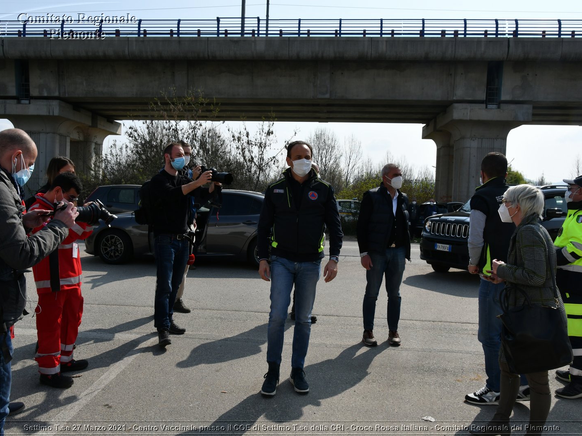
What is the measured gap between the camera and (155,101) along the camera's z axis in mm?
24240

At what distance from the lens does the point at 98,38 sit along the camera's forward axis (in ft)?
74.5

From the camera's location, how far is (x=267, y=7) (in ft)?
126

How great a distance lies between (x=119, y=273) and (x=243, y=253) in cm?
252

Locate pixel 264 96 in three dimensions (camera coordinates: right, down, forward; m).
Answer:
(-1.33, -6.02, 23.33)

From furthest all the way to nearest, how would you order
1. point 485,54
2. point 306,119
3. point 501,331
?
point 306,119
point 485,54
point 501,331

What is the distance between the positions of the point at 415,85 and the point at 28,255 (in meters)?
22.8

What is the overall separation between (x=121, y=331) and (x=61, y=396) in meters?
1.76

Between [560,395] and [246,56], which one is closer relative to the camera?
[560,395]

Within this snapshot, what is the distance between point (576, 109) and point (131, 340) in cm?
2684

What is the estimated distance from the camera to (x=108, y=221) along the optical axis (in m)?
3.60

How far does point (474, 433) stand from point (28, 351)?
13.9ft

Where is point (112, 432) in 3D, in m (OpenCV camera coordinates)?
(-1.22, 1.46, 3.23)

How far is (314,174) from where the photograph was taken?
4183mm

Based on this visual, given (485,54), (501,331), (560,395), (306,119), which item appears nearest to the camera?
(501,331)

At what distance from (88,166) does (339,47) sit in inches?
603

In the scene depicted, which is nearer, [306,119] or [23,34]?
[23,34]

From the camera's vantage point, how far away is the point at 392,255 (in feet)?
17.6

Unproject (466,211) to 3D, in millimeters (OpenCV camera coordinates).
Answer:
(3694, -138, 9950)

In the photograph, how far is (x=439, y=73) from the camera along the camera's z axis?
2282cm

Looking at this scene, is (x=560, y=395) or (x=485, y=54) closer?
(x=560, y=395)

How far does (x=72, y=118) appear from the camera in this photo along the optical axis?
26.1 meters

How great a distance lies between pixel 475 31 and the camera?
22036 mm
